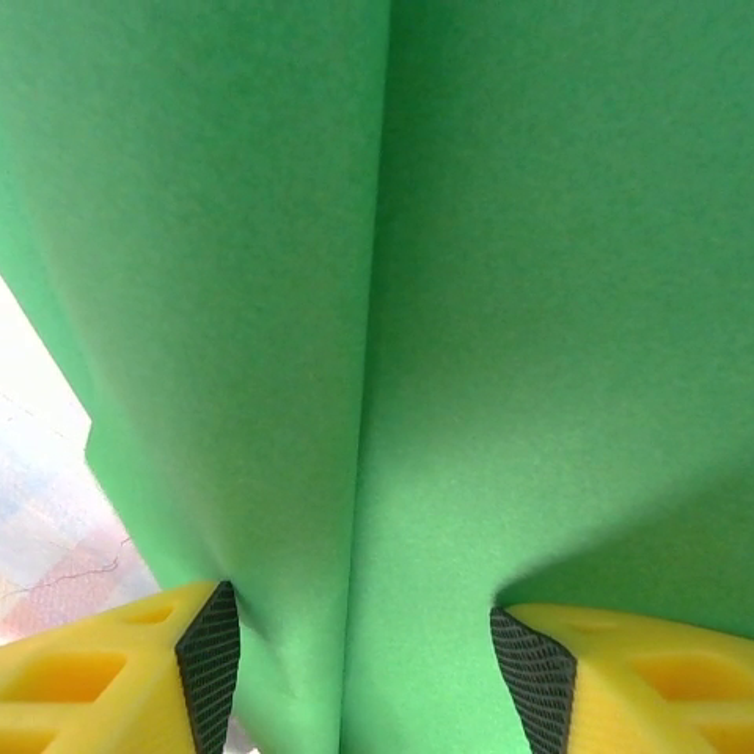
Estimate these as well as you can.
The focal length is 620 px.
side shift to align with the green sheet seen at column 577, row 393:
right 1.9 centimetres
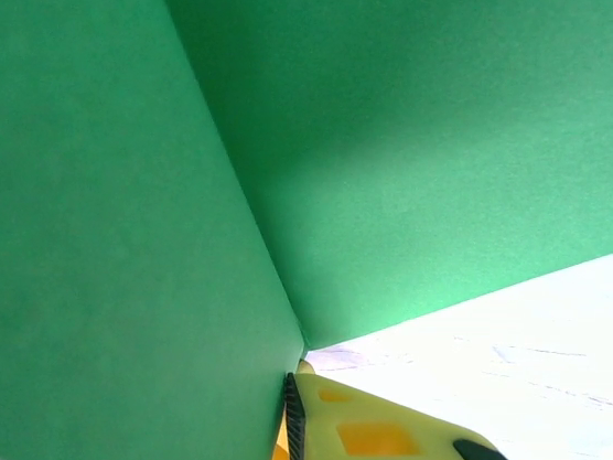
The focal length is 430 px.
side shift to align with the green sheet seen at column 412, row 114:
right 2.9 centimetres
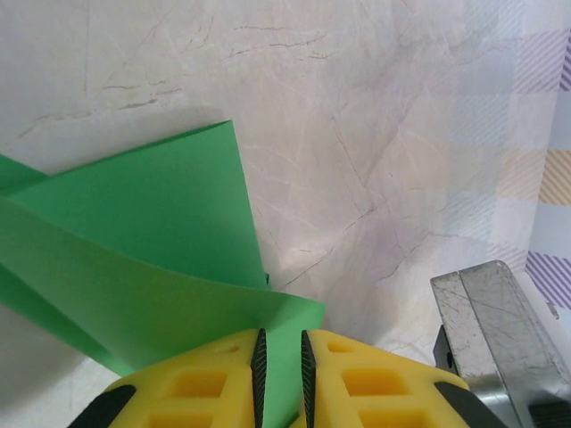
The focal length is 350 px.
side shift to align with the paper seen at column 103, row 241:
left 4.4 centimetres
